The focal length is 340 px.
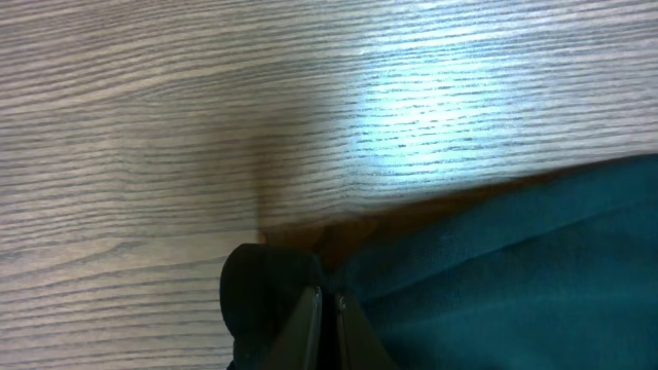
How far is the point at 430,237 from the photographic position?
0.593 ft

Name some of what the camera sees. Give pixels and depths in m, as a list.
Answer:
- dark fabric (514,268): 0.180 m

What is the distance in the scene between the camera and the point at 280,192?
18.8 cm

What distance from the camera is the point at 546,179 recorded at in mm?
182

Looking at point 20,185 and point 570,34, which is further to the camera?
point 20,185

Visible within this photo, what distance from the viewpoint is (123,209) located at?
0.192 m

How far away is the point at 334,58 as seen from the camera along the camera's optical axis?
0.576 ft

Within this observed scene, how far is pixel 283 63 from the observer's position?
0.580 ft

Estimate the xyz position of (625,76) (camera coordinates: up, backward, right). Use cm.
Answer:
(5.7, -17.2, 15.4)

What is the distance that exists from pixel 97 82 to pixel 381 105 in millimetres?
156

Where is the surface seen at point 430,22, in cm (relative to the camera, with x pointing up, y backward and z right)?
(8.5, -17.1, 5.2)

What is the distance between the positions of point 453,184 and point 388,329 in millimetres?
89

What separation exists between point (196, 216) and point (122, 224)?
0.147 ft

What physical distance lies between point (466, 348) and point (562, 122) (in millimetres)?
136

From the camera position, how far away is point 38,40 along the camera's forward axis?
0.587 feet

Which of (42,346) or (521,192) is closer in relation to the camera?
(521,192)

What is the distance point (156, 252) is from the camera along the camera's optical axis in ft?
0.641
